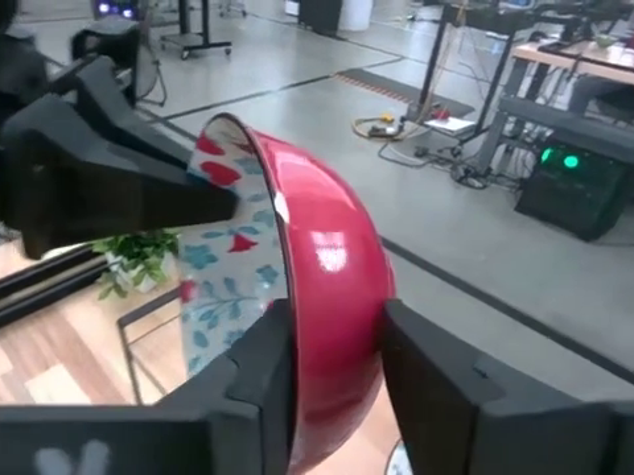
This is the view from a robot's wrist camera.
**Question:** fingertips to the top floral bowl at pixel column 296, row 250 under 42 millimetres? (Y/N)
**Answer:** Y

